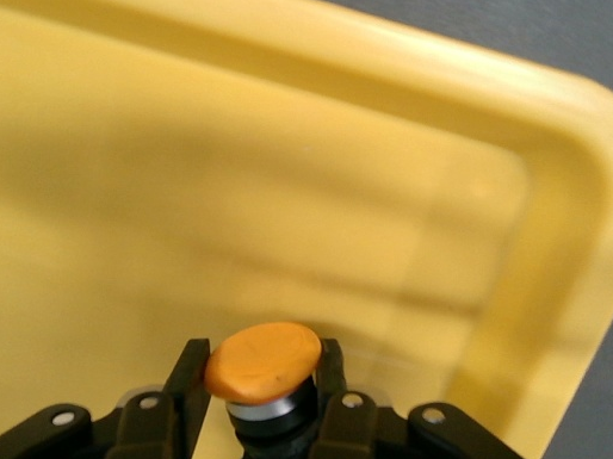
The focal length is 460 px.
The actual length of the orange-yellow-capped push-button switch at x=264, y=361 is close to 0.038 m.
